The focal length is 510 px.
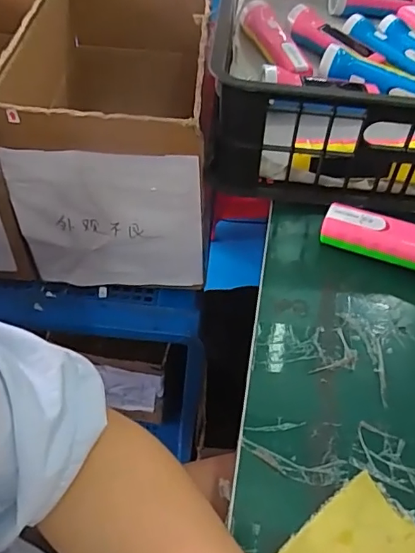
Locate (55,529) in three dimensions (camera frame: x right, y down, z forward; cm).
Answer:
(-8.4, 14.2, 29.5)

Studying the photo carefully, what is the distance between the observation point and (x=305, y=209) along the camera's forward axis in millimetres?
544

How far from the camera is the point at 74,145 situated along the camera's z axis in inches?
20.75

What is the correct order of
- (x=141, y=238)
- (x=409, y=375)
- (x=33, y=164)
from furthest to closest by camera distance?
(x=141, y=238) → (x=33, y=164) → (x=409, y=375)

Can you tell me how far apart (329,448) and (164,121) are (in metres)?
0.335

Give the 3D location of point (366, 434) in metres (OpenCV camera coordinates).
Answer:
(0.124, 0.122, 0.382)

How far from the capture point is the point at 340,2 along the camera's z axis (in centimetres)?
81.7

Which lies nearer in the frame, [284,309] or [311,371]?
[311,371]

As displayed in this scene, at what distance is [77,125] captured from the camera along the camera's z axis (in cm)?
50.8

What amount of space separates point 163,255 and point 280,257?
18.2cm

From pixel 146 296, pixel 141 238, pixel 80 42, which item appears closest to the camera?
pixel 141 238

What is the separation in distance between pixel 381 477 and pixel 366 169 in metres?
0.328

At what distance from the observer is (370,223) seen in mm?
486

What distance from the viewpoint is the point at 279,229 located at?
539 millimetres

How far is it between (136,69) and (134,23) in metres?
0.077

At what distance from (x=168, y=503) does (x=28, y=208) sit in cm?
41.8

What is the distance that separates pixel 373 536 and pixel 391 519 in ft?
0.060

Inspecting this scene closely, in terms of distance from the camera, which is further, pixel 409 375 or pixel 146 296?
pixel 146 296

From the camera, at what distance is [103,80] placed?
0.850 m

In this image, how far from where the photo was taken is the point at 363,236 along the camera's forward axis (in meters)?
0.486

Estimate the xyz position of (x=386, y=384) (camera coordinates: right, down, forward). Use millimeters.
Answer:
(151, 90, 409)

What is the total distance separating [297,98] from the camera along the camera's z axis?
0.453 m

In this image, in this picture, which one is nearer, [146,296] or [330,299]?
[330,299]
